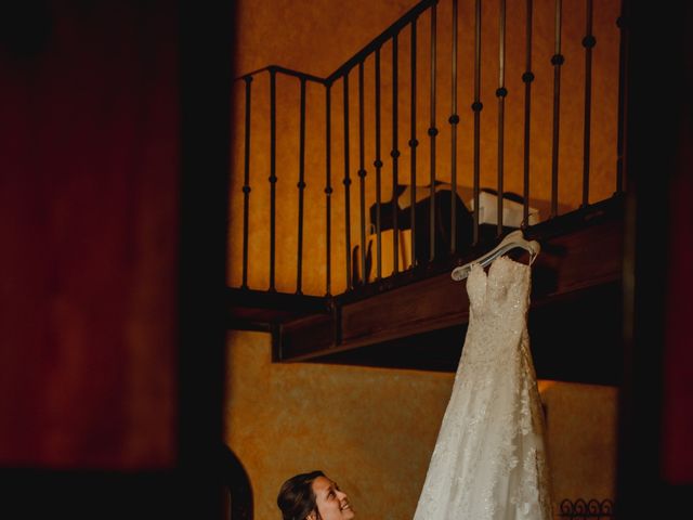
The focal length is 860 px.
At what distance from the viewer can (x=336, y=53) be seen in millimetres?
5605

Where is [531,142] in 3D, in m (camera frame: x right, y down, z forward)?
(1.35, -0.86, 6.26)

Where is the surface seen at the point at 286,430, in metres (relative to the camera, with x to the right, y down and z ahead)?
(-0.35, 0.99, 4.95)

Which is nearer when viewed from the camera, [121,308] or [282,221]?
[121,308]

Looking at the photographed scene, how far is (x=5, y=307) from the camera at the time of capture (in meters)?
0.74

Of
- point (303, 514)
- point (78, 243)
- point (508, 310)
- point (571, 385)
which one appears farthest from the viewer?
point (571, 385)

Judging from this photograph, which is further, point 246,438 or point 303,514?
point 246,438

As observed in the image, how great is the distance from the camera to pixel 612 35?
6836mm

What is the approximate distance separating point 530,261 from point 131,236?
2.07 metres

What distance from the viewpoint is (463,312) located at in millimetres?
3217

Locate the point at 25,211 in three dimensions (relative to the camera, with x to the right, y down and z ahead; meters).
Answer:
(-0.28, -0.04, 0.75)

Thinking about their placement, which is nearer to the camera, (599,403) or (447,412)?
(447,412)

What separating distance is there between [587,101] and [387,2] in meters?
3.49

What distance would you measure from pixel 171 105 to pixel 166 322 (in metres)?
0.20

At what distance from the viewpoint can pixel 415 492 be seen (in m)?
5.30

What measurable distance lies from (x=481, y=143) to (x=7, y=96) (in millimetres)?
5458

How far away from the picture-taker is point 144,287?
0.76 metres

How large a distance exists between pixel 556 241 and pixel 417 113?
3.30 metres

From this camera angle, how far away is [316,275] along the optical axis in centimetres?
525

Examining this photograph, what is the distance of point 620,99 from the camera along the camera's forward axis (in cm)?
265

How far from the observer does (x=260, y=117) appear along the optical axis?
5.21m

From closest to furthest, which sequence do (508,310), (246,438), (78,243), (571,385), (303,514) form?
(78,243) → (508,310) → (303,514) → (246,438) → (571,385)

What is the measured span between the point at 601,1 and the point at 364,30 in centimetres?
237
